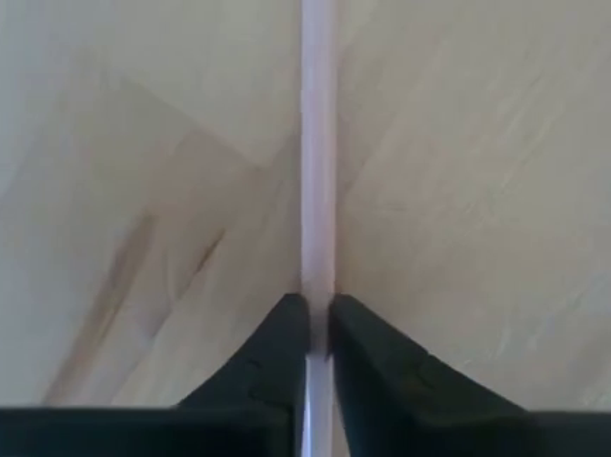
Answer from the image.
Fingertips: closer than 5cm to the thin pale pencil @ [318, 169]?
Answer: yep
